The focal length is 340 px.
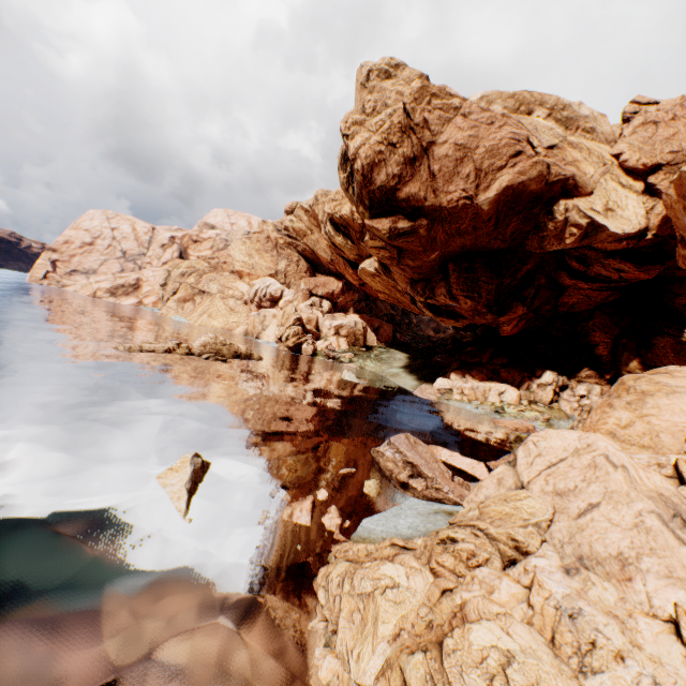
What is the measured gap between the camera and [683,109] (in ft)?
116

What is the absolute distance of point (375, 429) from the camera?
86.1 ft

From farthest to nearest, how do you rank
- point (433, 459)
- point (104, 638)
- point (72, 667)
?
point (433, 459)
point (104, 638)
point (72, 667)

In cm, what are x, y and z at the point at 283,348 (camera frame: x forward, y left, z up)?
(6188, 1073, -106)

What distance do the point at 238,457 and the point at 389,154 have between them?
32.1 m

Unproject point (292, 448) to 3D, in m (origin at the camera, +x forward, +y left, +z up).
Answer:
(19.30, 2.86, -5.94)

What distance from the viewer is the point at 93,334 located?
40.0 m

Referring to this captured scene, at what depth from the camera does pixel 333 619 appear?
25.7ft

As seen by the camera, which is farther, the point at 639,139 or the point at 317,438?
the point at 639,139

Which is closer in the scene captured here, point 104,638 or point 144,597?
point 104,638

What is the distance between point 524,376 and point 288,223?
58.2 metres

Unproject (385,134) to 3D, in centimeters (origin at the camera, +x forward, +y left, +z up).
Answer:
(3466, -428, 2106)

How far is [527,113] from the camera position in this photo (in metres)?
41.7

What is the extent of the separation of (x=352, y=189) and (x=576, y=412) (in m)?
39.3

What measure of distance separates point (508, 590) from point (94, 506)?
484 inches

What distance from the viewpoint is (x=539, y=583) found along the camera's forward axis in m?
6.84

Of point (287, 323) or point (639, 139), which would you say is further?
point (287, 323)

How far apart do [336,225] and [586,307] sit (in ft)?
135

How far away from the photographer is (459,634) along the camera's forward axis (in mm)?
6441

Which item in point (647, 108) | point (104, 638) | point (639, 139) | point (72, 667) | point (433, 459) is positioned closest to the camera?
point (72, 667)

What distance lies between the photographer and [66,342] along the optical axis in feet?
110

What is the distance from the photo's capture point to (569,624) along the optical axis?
6176mm

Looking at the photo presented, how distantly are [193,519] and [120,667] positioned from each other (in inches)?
193
